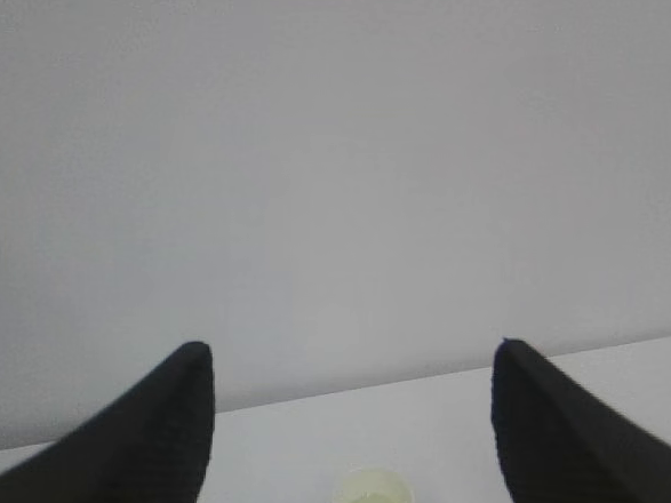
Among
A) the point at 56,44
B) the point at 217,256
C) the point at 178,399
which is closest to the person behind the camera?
the point at 178,399

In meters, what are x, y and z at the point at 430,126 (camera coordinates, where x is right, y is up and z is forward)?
(0.104, 0.137, 0.610)

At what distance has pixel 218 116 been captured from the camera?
22.06 inches

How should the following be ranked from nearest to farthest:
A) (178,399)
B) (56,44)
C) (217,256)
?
(178,399), (56,44), (217,256)

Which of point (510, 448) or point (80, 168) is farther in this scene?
point (80, 168)

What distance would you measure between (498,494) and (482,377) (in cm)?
19.3

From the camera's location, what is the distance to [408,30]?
54.8 centimetres

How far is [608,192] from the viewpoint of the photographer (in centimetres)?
69.2

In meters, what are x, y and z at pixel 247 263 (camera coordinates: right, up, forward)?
(-0.102, -0.014, 0.651)

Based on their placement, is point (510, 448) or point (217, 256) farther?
point (217, 256)

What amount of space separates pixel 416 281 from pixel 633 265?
300 mm

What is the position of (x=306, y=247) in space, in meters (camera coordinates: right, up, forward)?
(-0.033, 0.005, 0.655)

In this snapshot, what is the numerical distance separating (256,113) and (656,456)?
53.2cm

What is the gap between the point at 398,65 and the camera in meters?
0.565

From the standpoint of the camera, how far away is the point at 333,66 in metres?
0.554

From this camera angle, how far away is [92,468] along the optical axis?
0.074m

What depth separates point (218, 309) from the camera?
0.673 m

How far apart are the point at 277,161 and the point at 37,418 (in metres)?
0.433

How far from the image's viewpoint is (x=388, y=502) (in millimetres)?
485

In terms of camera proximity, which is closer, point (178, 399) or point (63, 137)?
point (178, 399)

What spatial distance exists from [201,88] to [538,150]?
1.251ft

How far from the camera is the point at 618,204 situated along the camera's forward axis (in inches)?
27.63

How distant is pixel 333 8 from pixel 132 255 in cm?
33.5
